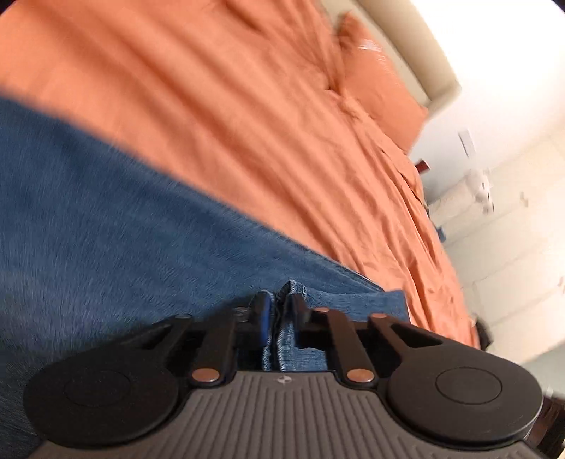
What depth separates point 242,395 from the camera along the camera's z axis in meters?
0.053

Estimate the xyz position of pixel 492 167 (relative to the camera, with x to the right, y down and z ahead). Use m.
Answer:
(1.915, -0.617, 1.774)

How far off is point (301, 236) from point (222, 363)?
0.195 meters

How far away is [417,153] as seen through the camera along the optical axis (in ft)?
5.017

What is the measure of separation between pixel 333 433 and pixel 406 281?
0.432 metres

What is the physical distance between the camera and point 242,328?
9.6 cm

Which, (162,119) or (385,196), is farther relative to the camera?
(385,196)

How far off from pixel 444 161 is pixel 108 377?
7.067 ft

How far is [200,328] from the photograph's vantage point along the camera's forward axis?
0.086 m

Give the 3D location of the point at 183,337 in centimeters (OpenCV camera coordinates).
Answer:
(-3.4, 3.5, 8.0)

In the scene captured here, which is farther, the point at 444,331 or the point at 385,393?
the point at 444,331

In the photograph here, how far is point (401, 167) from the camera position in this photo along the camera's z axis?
92.2 cm

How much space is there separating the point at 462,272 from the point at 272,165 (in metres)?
2.262

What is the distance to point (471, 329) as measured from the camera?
65.3cm

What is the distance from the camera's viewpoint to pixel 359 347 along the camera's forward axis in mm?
74

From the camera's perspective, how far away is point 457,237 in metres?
1.980

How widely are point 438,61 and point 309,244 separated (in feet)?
4.543

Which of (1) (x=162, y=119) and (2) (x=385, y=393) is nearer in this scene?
(2) (x=385, y=393)

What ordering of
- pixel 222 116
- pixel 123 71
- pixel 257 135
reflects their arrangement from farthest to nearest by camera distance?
pixel 257 135
pixel 222 116
pixel 123 71

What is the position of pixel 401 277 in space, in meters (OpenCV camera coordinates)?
(0.202, 0.072, 0.411)

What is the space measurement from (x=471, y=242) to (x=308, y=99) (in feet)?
6.991

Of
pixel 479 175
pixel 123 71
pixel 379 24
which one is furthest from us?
pixel 479 175

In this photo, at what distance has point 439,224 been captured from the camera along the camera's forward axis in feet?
5.428
